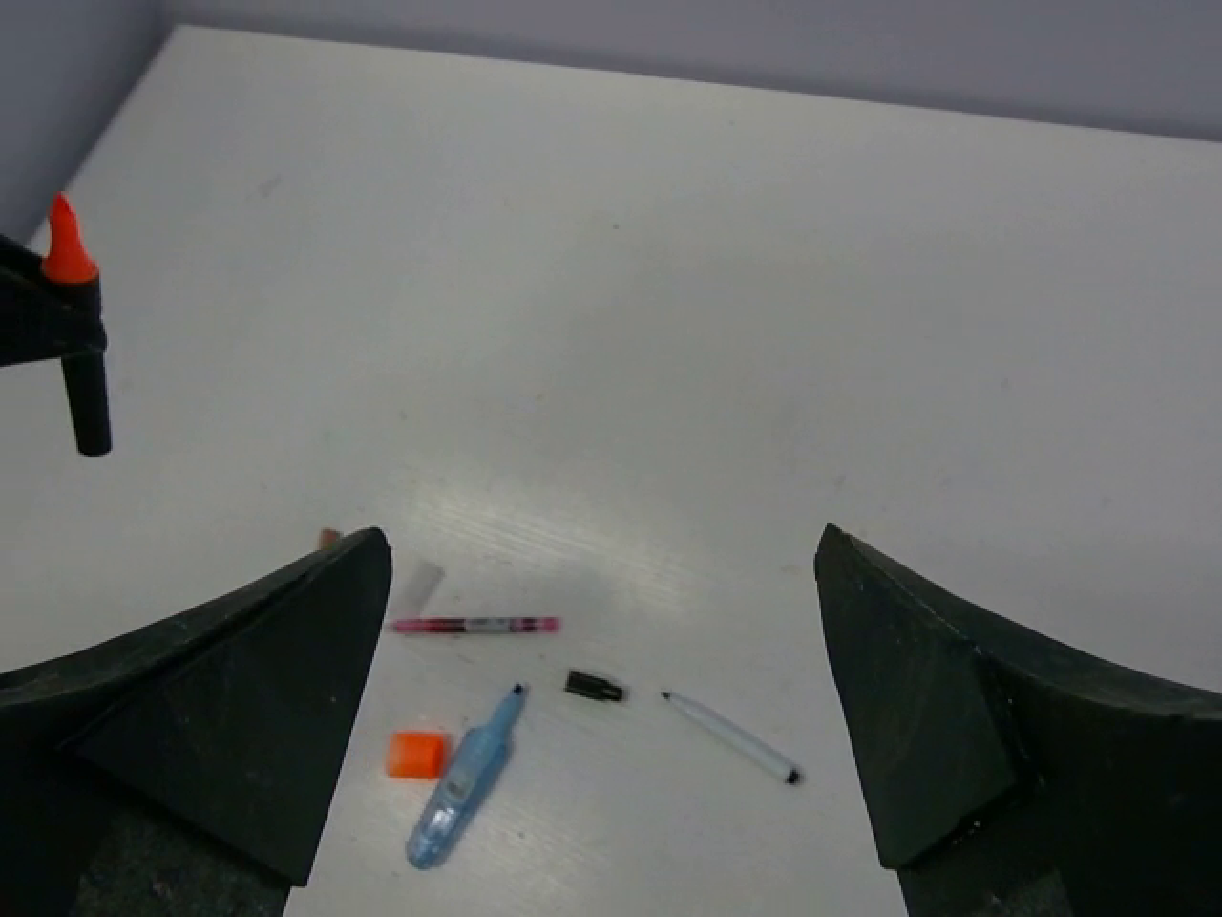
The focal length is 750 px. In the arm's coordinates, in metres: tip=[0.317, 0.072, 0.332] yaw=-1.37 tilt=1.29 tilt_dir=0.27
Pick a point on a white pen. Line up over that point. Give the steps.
White pen: at (736, 736)
Where the gripper would land: (762, 697)
Offset right in the picture ≈ -0.017 m
Offset up in the picture ≈ -0.021 m
Picture right, in the arm's axes = (cos(yaw), sin(yaw)) = (cos(-1.37), sin(-1.37)) = (0.199, -0.980)
Picture up, in the arm's axes = (-sin(yaw), cos(yaw)) = (0.980, 0.199)
Move = offset right × picture right + offset up × picture up = -0.017 × (0.199, -0.980) + (-0.021) × (0.980, 0.199) = (-0.024, 0.012) m
Target = tip + move = (0.317, 0.072) + (-0.024, 0.012) = (0.293, 0.084) m
Length of the move = √((-0.024)² + 0.012²) = 0.027 m
Lined up already (within 0.02 m)? 0.027 ≥ 0.02, so no
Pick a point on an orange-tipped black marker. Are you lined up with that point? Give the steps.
Orange-tipped black marker: at (69, 272)
Where the gripper would land: (762, 697)
Offset right in the picture ≈ -0.201 m
Offset up in the picture ≈ 0.119 m
Picture right, in the arm's axes = (cos(yaw), sin(yaw)) = (cos(-1.37), sin(-1.37)) = (0.199, -0.980)
Picture up, in the arm's axes = (-sin(yaw), cos(yaw)) = (0.980, 0.199)
Move = offset right × picture right + offset up × picture up = -0.201 × (0.199, -0.980) + 0.119 × (0.980, 0.199) = (0.077, 0.221) m
Target = tip + move = (0.317, 0.072) + (0.077, 0.221) = (0.394, 0.293) m
Length of the move = √(0.077² + 0.221²) = 0.234 m
Lined up (within 0.02 m)? 0.234 ≥ 0.02, so no
